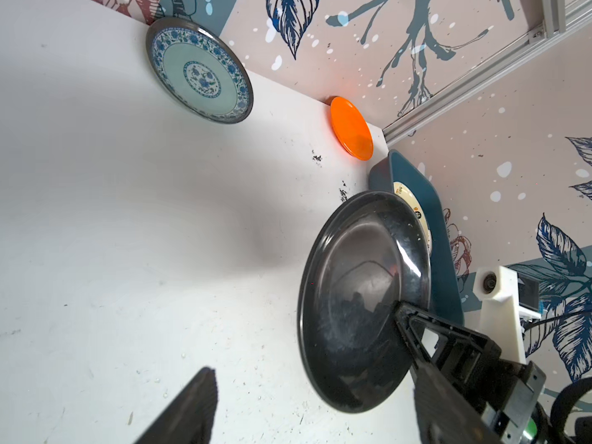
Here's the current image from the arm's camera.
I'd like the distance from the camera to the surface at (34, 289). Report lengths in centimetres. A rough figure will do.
The surface at (34, 289) sits about 23 centimetres away.
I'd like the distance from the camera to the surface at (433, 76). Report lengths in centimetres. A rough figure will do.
The surface at (433, 76) sits about 66 centimetres away.
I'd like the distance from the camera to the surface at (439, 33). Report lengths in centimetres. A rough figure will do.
The surface at (439, 33) sits about 54 centimetres away.
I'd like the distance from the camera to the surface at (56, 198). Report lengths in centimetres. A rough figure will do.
The surface at (56, 198) sits about 26 centimetres away.
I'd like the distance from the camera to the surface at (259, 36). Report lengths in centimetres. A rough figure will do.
The surface at (259, 36) sits about 46 centimetres away.
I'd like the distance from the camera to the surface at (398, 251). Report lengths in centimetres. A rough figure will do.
The surface at (398, 251) sits about 24 centimetres away.
